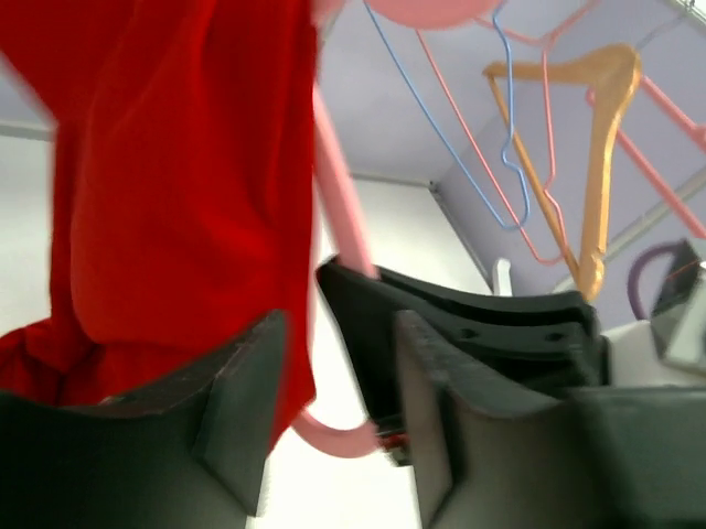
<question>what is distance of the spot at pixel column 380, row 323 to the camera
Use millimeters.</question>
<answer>Roughly 197 millimetres.</answer>
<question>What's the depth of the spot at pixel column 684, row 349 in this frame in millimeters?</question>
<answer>About 155 millimetres.</answer>
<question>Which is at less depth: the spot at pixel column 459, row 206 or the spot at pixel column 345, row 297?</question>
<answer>It looks like the spot at pixel column 345, row 297 is nearer.</answer>
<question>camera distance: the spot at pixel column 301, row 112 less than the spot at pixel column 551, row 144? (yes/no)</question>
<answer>Yes</answer>
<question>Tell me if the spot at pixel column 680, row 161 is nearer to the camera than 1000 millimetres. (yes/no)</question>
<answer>Yes</answer>
